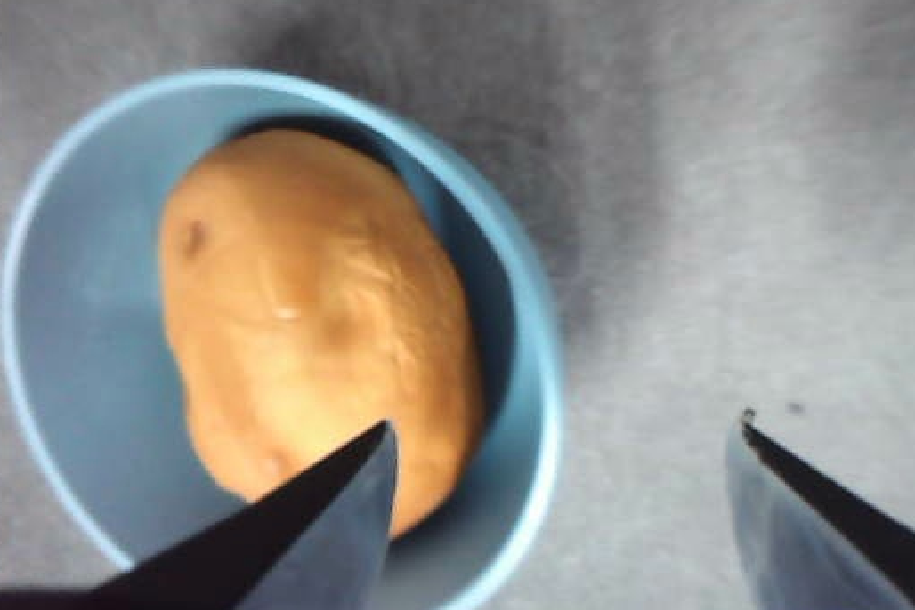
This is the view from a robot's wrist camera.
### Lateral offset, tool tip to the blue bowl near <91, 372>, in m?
left by 0.109 meters

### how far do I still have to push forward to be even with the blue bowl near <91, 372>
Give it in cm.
5.0 centimeters

